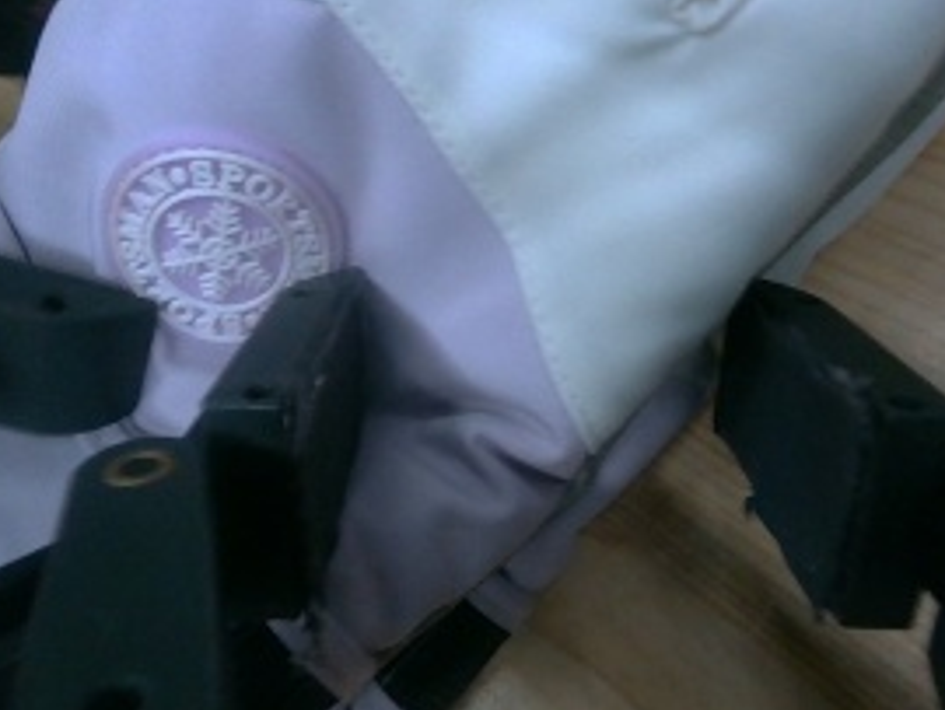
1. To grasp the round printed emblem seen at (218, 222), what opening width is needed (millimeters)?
21
